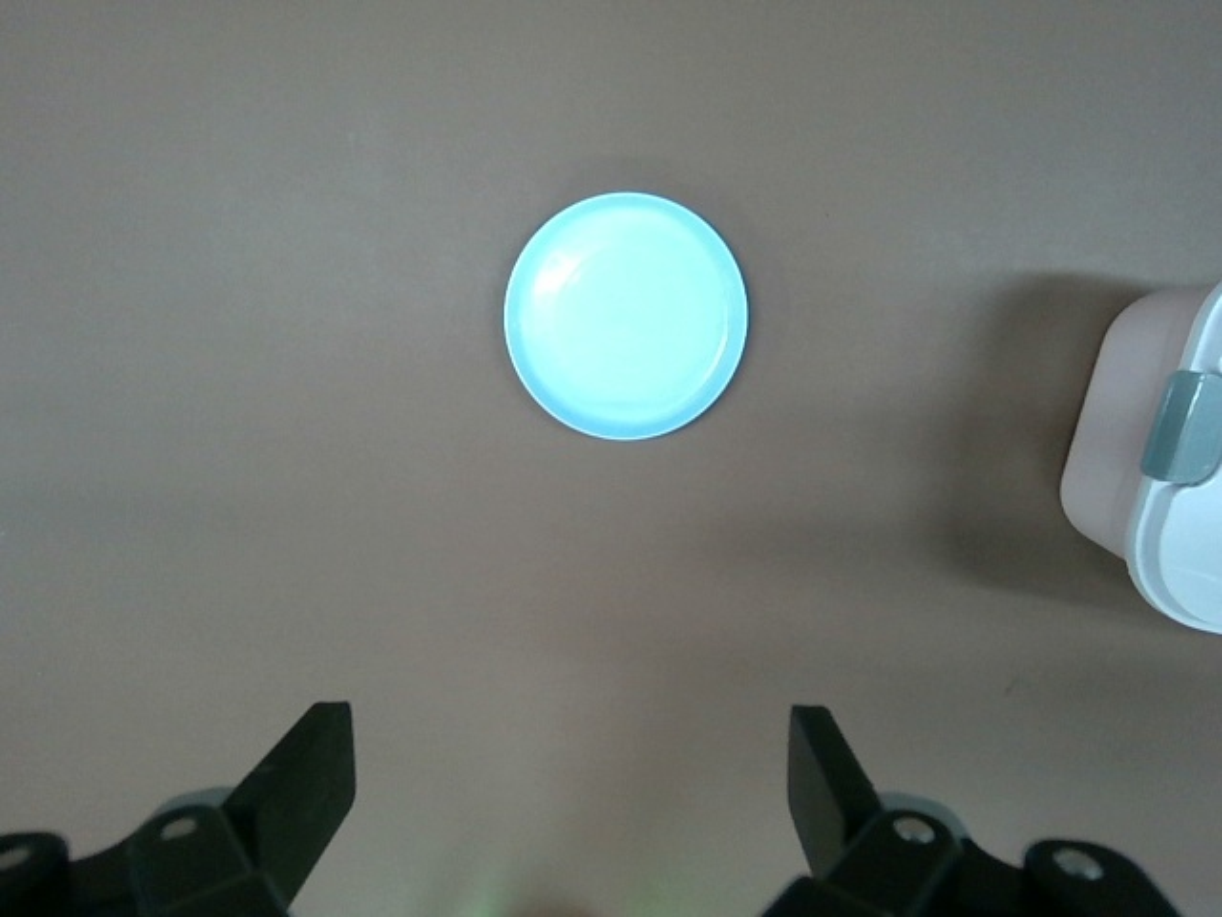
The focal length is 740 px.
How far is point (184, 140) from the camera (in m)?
0.574
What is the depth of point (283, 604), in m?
0.644
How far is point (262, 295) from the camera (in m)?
0.593
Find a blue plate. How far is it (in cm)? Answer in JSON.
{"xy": [625, 300], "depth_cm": 57.2}
